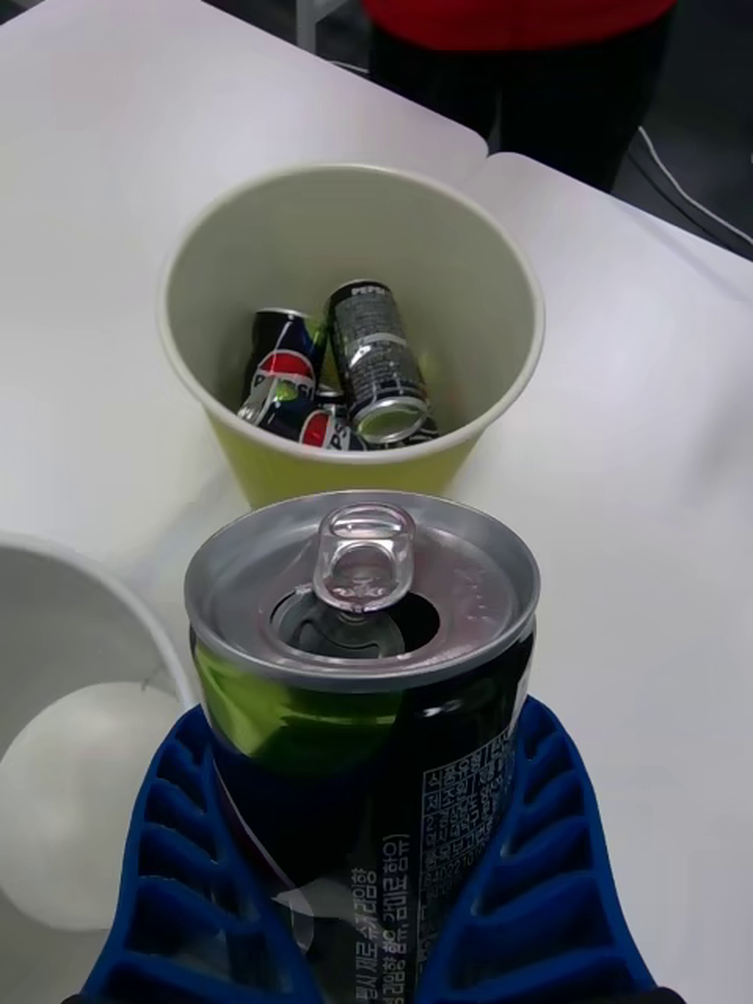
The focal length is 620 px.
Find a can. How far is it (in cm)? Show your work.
Pixel: (377, 371)
Edge pixels: (339, 372), (411, 351)
Size in the image = sqrt((411 - 339)^2 + (372 - 351)^2) = 75 px
Actual size: about 4.9 cm
Depth = focal length * actual size / size in the image = 620 * 4.9 / 75 = 40.5 cm
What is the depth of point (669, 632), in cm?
49.9
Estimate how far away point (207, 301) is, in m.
0.375
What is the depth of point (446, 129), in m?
0.749
